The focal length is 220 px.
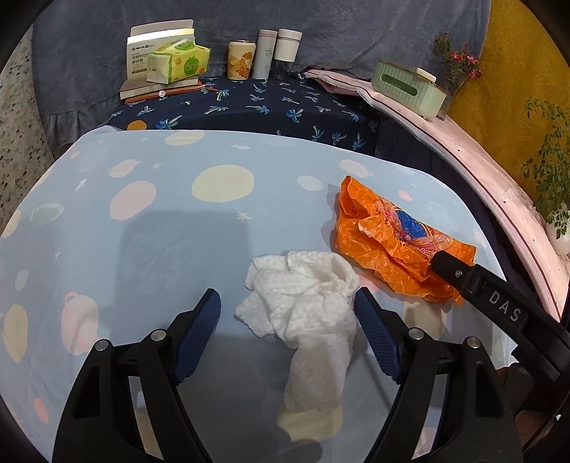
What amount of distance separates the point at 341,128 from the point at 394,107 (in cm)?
15.9

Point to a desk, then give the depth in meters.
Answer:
(150, 256), 0.123 meters

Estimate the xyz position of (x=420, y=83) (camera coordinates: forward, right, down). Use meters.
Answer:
(0.375, 0.333, -0.366)

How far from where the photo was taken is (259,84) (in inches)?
21.87

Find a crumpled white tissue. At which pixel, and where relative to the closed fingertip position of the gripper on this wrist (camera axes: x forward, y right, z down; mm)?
(306, 303), offset (-24, 11, 2)

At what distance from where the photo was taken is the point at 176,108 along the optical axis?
35.1 cm

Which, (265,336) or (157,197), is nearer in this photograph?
(265,336)

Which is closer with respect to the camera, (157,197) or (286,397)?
(286,397)

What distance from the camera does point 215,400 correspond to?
0.262 feet

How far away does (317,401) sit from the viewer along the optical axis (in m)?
0.08

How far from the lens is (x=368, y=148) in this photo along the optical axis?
2.036 ft

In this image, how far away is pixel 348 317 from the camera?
0.343 ft

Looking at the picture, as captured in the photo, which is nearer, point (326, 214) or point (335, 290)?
point (335, 290)

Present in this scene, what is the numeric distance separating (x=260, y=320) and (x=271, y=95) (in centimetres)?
54.6

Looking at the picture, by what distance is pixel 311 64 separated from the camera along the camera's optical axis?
2.152 feet

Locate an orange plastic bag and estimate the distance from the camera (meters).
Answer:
(388, 242), 0.140 meters

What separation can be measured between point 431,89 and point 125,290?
653 millimetres

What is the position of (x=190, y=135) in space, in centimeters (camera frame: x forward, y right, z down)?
(23.6, -11.8, -11.9)

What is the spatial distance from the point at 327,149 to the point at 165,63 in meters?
0.44

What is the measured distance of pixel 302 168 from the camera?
216mm
